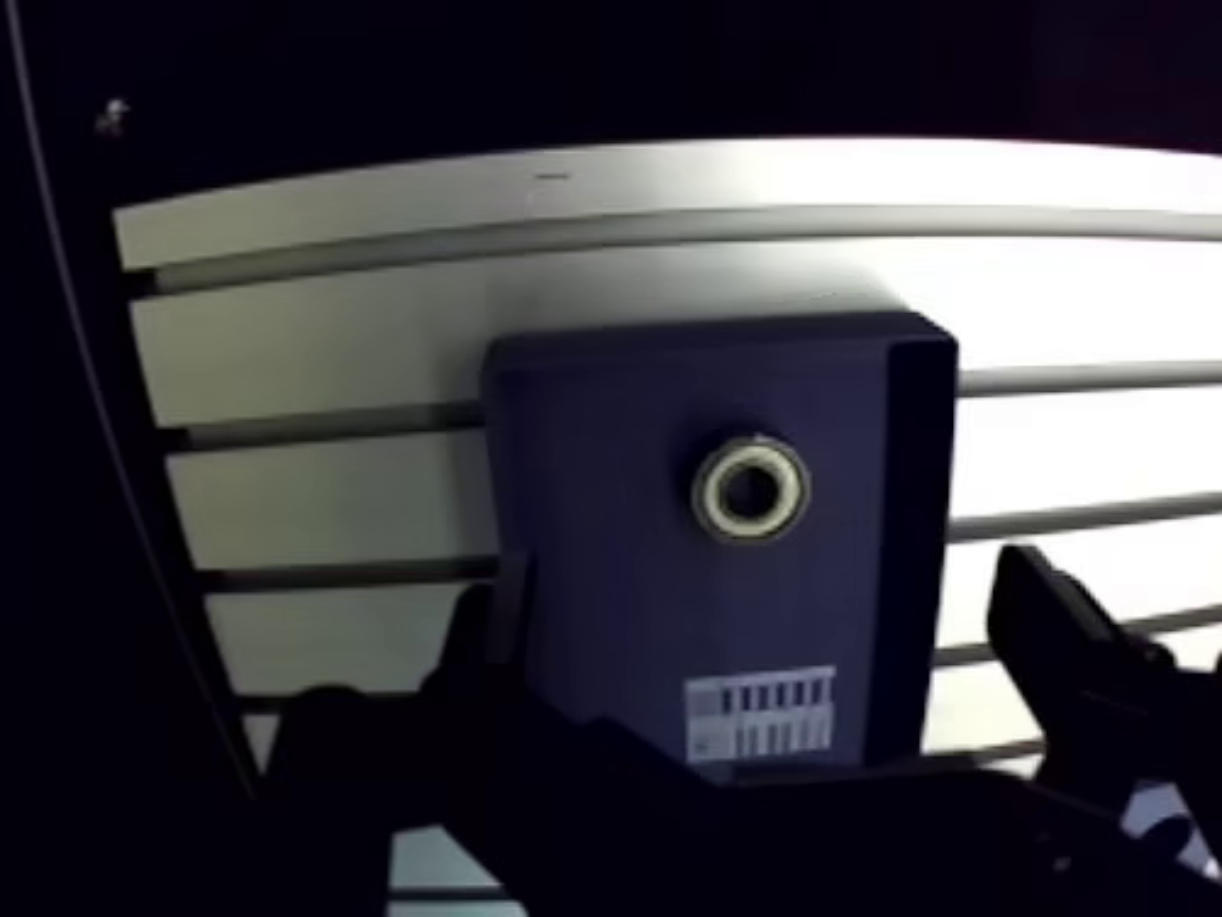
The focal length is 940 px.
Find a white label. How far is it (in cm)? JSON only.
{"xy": [757, 710], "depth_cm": 30.3}
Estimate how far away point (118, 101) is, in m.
0.23
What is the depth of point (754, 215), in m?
0.26
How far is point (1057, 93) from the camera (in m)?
0.24
